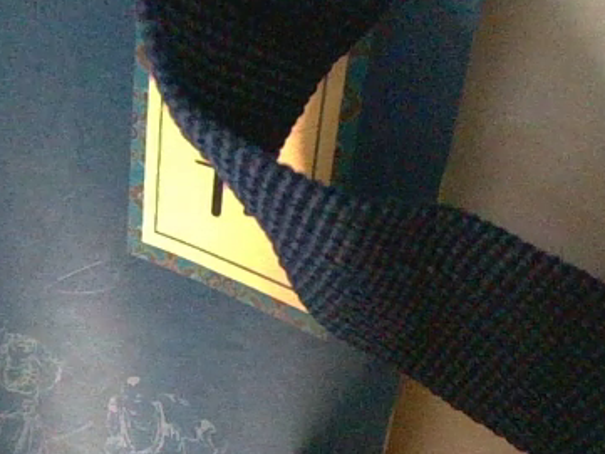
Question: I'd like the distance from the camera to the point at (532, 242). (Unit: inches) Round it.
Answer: 3 in

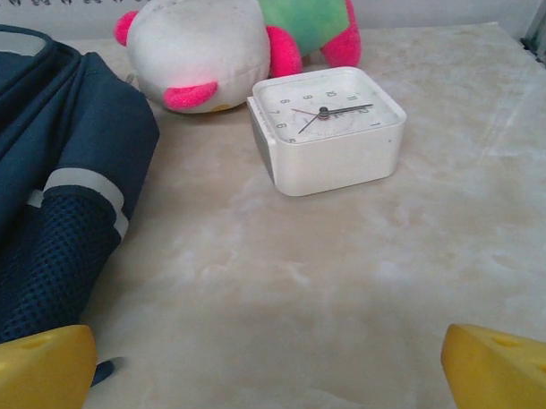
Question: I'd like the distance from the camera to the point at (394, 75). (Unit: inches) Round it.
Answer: 13 in

